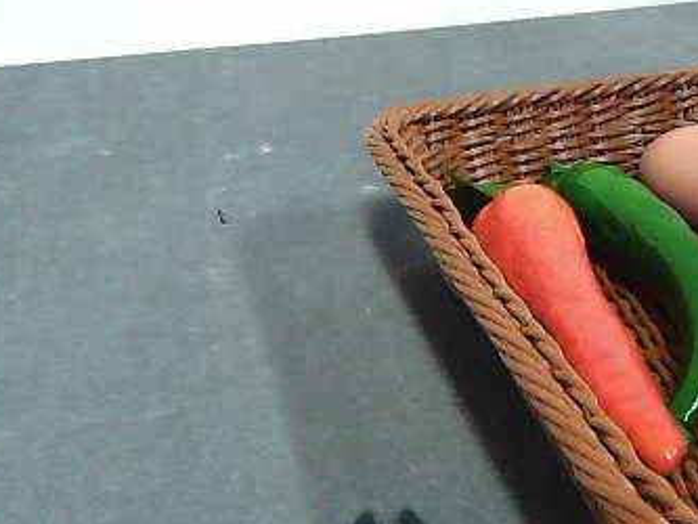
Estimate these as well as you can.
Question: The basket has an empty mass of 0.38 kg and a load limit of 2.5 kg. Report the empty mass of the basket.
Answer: 0.38 kg

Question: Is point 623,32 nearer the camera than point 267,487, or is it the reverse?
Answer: point 267,487

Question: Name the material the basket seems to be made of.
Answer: Woven wicker

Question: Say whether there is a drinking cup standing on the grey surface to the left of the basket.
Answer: No, there is no cup on the grey surface.

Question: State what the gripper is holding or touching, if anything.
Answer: The gripper does not appear to be holding or touching anything.

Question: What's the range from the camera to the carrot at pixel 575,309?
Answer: about 12.3 inches

